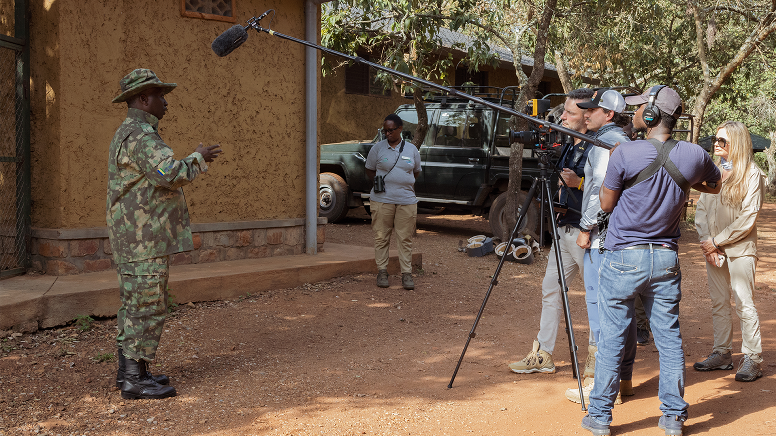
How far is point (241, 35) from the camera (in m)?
4.055
